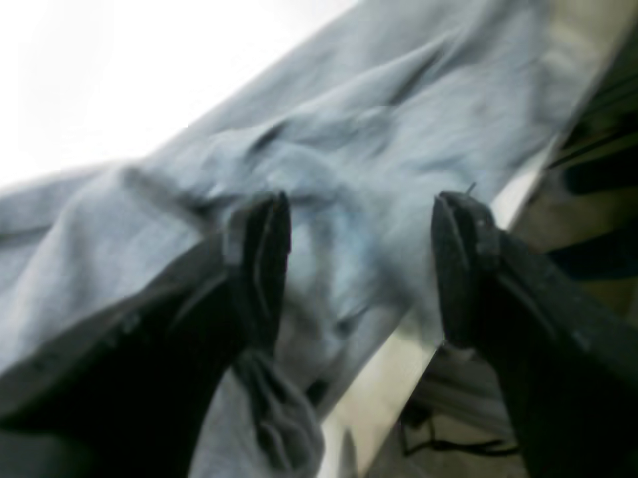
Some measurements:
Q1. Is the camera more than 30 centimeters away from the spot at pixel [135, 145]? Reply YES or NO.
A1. NO

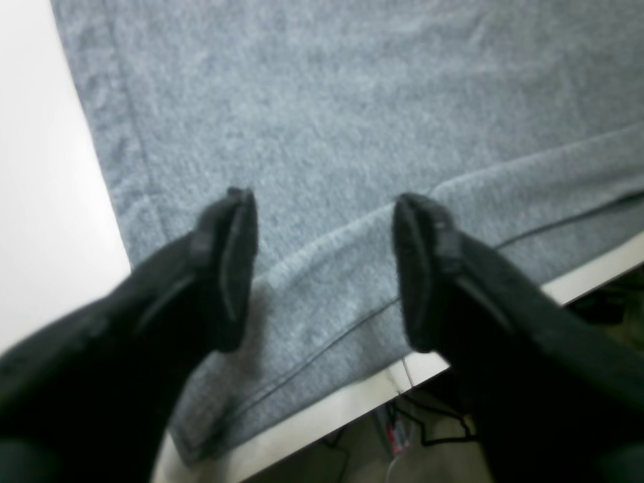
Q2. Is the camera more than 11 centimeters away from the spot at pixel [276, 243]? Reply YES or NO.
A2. YES

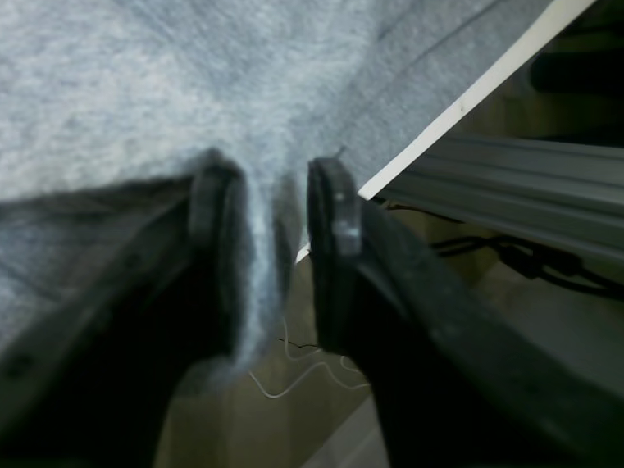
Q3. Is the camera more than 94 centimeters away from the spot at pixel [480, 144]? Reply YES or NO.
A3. NO

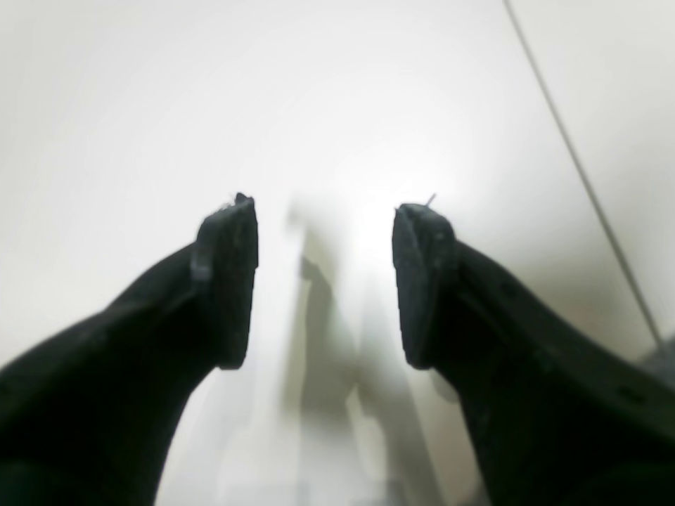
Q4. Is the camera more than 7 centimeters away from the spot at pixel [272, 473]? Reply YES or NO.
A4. YES

